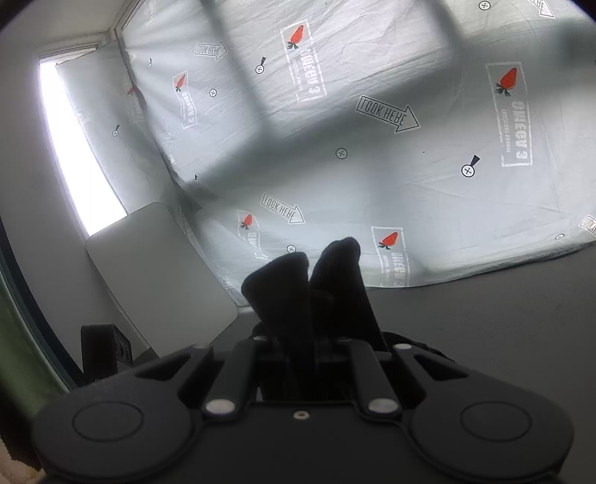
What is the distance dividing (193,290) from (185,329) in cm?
15.6

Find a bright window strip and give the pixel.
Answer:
(73,148)

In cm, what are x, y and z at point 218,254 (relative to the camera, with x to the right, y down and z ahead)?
(-34.7, -0.5, 108.4)

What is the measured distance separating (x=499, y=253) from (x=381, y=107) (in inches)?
17.95

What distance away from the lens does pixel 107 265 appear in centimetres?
81.0

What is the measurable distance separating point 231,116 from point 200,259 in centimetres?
58.2

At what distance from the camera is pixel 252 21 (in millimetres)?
563

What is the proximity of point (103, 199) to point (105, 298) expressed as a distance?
1.287ft

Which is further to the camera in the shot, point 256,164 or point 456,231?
point 256,164

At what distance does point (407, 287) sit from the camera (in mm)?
744

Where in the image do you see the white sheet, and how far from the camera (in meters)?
(373, 148), 0.607 meters

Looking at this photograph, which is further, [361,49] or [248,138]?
[248,138]

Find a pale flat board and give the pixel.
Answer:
(157, 268)

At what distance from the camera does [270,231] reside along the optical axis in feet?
2.962

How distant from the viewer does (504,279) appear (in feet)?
1.825

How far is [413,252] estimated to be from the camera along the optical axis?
69.1 centimetres

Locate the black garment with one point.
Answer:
(317, 283)

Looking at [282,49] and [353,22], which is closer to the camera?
[353,22]

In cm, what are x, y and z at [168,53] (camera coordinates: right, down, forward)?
(-49.9, -74.2, 73.0)

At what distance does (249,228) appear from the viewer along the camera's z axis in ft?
3.111

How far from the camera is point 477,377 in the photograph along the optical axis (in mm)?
60
